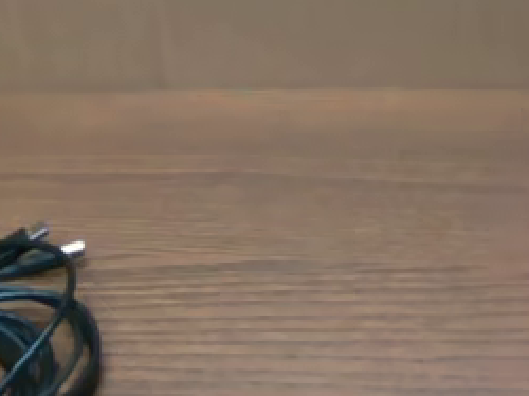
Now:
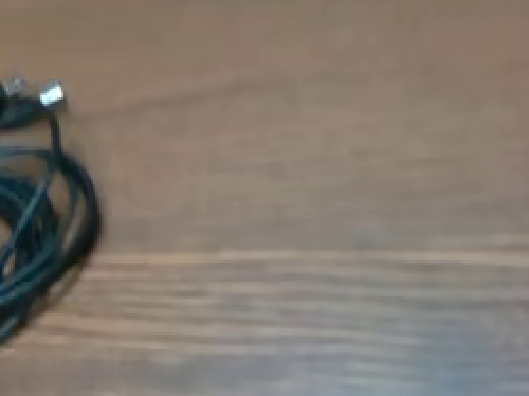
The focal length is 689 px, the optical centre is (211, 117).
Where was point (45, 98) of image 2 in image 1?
[66, 248]
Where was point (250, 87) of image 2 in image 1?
[269, 267]
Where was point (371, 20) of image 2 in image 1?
[394, 219]
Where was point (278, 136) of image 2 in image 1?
[293, 316]
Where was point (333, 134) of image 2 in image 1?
[350, 321]
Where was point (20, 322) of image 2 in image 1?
out of view
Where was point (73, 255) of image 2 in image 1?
out of view
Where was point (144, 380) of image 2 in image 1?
out of view
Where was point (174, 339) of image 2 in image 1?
out of view
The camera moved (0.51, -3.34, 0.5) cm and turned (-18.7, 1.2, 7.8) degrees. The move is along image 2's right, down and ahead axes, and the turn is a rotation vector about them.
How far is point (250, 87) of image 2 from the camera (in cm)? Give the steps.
In image 1: (269, 267)
Lens distortion: small
With the camera's turn undone = (269, 267) rotated by (18.7, -1.2, -7.8) degrees = (258, 32)
Shift in y = 32 - 87 = -55 px
Pixels from centre = 32 - 117 = -85 px
Depth = (focal length · move down - pixels from centre · move ahead) / shift = (689 · (-3.34) - (-85) · 0.5) / (-55) = (-2301.26 - (-42.5)) / (-55) = -2258.76 / (-55) = 41.1 cm
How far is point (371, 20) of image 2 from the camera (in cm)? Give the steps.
In image 1: (394, 219)
Lens distortion: small
With the camera's turn undone = (394, 219) rotated by (18.7, -1.2, -7.8) degrees = (377, -32)
Shift in y = -32 - 20 = -52 px
Pixels from centre = -32 - 117 = -149 px
Depth = (focal length · move down - pixels from centre · move ahead) / shift = (689 · (-3.34) - (-149) · 0.5) / (-52) = (-2301.26 - (-74.5)) / (-52) = -2226.76 / (-52) = 42.8 cm
